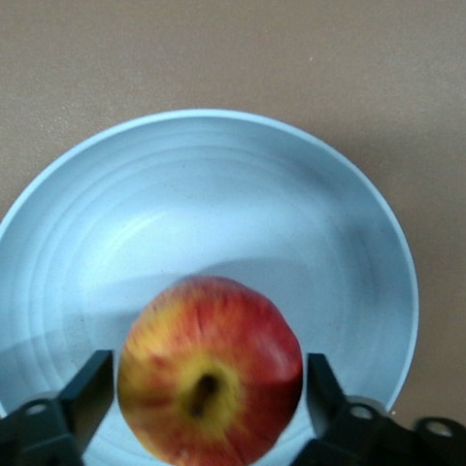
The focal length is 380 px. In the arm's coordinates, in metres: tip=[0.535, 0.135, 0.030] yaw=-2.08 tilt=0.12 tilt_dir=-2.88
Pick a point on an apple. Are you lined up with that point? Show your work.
Apple: at (210, 379)
Spot straight below the gripper: (210, 379)
Error right in the image: about -0.001 m
Error up in the image: about 0.018 m
Image right, in the arm's axes = (cos(yaw), sin(yaw)) = (cos(-2.08), sin(-2.08)) = (-0.487, -0.873)
Image up, in the arm's axes = (-sin(yaw), cos(yaw)) = (0.873, -0.487)
Move = error right * image right + error up * image up = -0.001 * (-0.487, -0.873) + 0.018 * (0.873, -0.487) = (0.016, -0.008) m
New position = tip + move = (0.535, 0.135) + (0.016, -0.008) = (0.551, 0.127) m
Distance to move = sqrt(0.016^2 + (-0.008)^2) = 0.018 m
Lined up (within 0.02 m)? 0.018 < 0.02, so yes
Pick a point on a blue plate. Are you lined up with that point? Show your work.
Blue plate: at (169, 196)
Spot straight below the gripper: (210, 379)
Error right in the image: about -0.016 m
Error up in the image: about 0.078 m
Image right, in the arm's axes = (cos(yaw), sin(yaw)) = (cos(-2.08), sin(-2.08)) = (-0.487, -0.873)
Image up, in the arm's axes = (-sin(yaw), cos(yaw)) = (0.873, -0.487)
Move = error right * image right + error up * image up = -0.016 * (-0.487, -0.873) + 0.078 * (0.873, -0.487) = (0.076, -0.024) m
New position = tip + move = (0.535, 0.135) + (0.076, -0.024) = (0.611, 0.111) m
Distance to move = sqrt(0.076^2 + (-0.024)^2) = 0.080 m
Lined up (within 0.02 m)? 0.080 >= 0.02, so no
